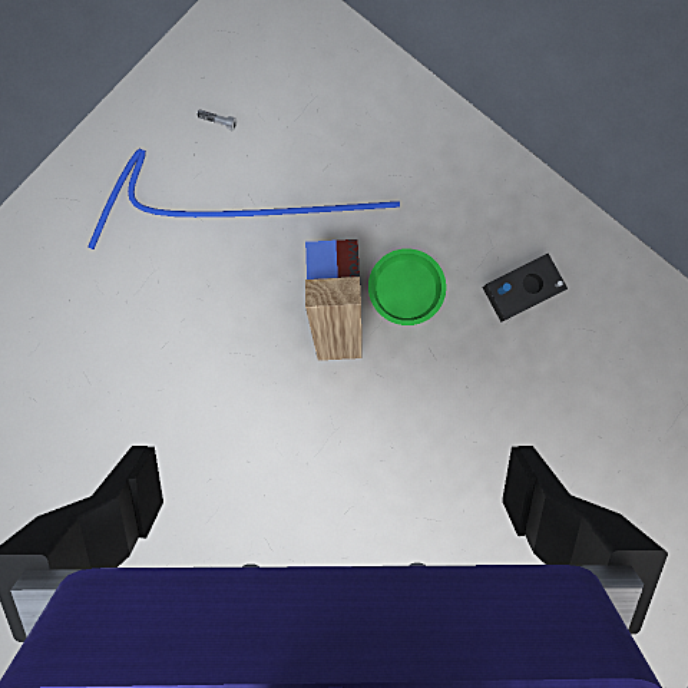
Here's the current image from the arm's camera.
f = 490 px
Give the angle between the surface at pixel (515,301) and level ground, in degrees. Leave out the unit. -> 0
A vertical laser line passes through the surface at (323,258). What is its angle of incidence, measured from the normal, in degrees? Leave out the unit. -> 0
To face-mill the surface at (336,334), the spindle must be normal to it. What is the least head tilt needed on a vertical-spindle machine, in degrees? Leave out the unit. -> 71
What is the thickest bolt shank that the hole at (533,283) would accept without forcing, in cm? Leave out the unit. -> 1.9
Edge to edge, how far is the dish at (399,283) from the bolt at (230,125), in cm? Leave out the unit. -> 18.9
